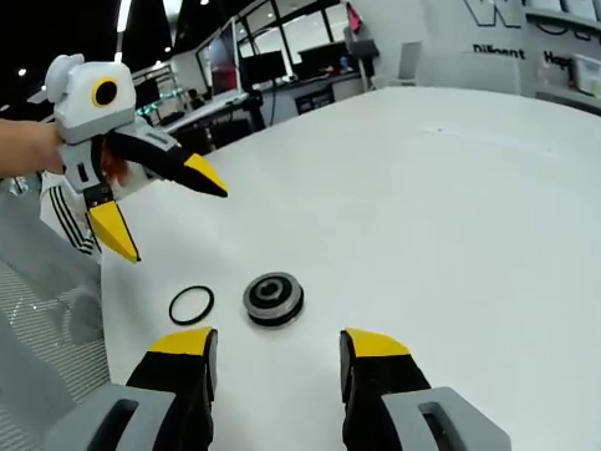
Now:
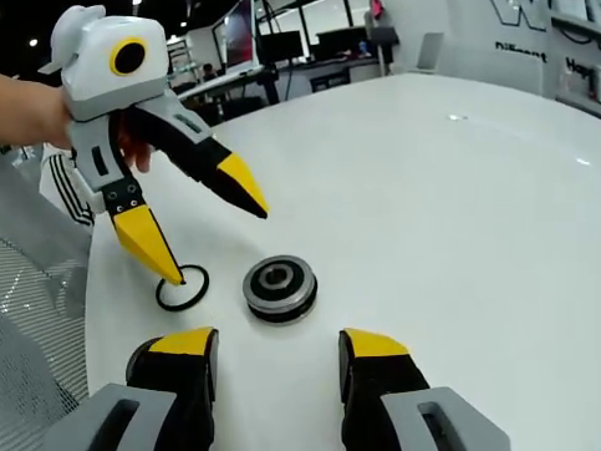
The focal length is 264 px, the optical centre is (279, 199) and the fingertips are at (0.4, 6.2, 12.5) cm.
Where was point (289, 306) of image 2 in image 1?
[281, 312]
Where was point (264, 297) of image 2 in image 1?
[260, 306]
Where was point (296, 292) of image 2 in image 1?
[286, 300]
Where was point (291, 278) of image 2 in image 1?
[281, 290]
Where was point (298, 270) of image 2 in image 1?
[286, 283]
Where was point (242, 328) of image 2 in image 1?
[242, 333]
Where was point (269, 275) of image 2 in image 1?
[264, 289]
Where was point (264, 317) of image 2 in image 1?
[261, 322]
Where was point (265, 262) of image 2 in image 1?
[260, 278]
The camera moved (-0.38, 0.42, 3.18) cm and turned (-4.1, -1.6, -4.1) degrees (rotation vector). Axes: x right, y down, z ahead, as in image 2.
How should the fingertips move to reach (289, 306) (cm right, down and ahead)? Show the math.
Same point in image 1: (281, 312)
Lens distortion: too large to triangulate
Depth by eye ≈ 12.9 cm
Right of the camera ≈ 0.6 cm
Down from the camera ≈ 5.5 cm
Offset = (right, down, depth) - fingertips = (0.6, 5.5, 12.9) - (0.4, 6.2, 12.5) = (0.2, -0.7, 0.4) cm
Between the fingers? yes
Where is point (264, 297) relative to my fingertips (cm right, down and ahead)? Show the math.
Same point in image 1: (260, 306)
Lens distortion: too large to triangulate
Depth by eye ≈ 13.6 cm
Right of the camera ≈ -0.8 cm
Down from the camera ≈ 5.3 cm
Offset = (right, down, depth) - fingertips = (-0.8, 5.3, 13.6) - (0.4, 6.2, 12.5) = (-1.2, -0.9, 1.1) cm
Between the fingers? maybe
